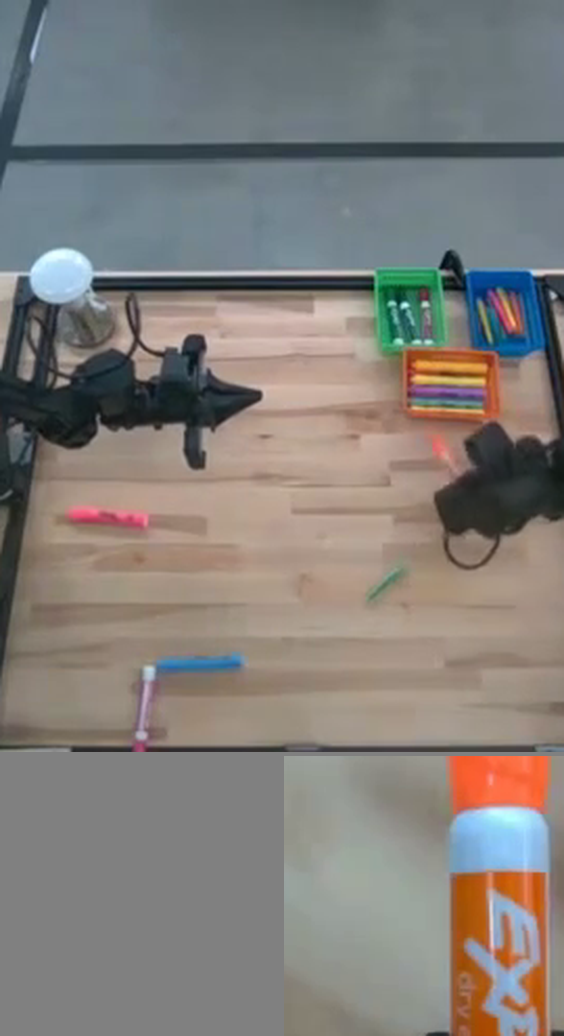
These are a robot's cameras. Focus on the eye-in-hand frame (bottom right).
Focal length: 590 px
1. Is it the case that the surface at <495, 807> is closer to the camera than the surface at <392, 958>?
Yes
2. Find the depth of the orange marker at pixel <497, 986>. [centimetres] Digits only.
9.1
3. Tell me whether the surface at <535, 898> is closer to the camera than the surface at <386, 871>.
Yes
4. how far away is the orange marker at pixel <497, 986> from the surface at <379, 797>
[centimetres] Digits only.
10.3
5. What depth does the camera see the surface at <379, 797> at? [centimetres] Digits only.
18.2
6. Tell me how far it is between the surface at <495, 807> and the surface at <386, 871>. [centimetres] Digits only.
8.5
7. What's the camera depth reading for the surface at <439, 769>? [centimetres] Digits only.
17.9
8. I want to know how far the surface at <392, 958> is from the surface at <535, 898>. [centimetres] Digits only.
8.3
